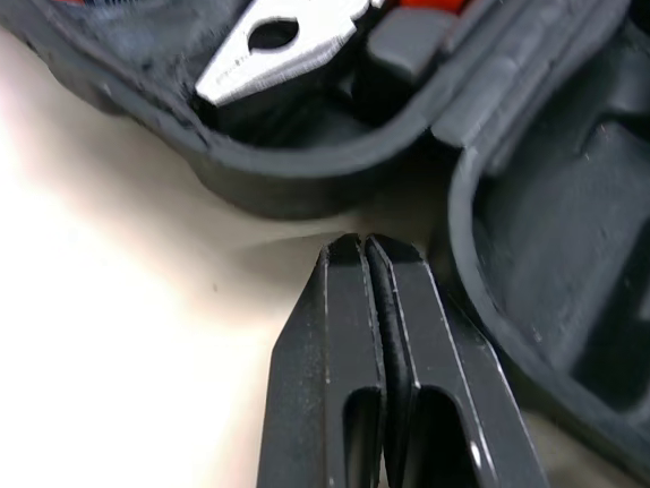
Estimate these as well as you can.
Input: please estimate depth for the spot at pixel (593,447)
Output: The depth is 6.7 centimeters.
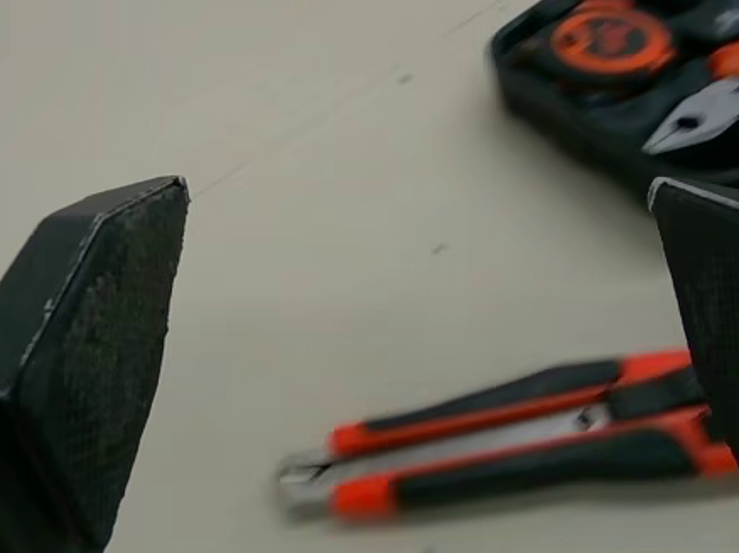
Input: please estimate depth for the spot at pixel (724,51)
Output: The depth is 26.6 centimeters.
